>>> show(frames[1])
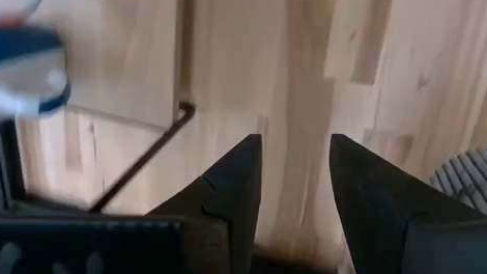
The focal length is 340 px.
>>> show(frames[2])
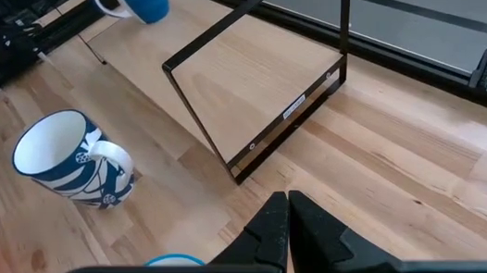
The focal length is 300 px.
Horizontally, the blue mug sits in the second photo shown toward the left.
